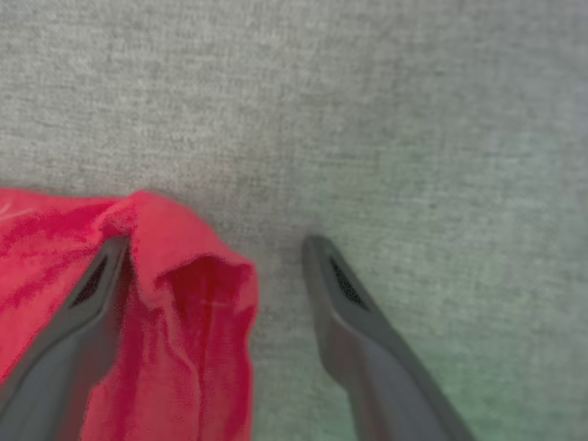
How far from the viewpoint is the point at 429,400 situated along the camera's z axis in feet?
0.237

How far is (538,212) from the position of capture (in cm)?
9.7

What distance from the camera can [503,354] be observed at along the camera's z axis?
0.097 metres

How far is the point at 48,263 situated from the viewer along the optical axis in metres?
0.089

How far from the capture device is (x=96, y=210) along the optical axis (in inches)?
3.50

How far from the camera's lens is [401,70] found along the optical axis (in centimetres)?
9.5

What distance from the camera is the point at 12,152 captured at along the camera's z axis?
8.9 cm

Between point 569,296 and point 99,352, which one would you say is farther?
point 569,296

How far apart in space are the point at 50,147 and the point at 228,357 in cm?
6.0

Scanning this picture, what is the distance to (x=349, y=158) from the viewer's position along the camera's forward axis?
3.70 inches

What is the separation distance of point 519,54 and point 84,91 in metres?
0.090

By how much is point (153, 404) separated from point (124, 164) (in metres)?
0.052

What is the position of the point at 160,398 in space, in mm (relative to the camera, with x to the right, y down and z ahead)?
(-28, 37, 89)

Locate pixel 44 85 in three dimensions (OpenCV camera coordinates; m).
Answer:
(-0.055, -0.030, 0.090)

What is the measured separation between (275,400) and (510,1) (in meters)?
0.094

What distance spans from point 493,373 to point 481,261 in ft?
0.075

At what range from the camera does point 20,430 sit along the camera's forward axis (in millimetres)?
57

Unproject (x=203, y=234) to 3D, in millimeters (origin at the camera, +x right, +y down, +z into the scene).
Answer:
(-18, 3, 87)

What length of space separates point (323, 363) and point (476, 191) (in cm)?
4.6
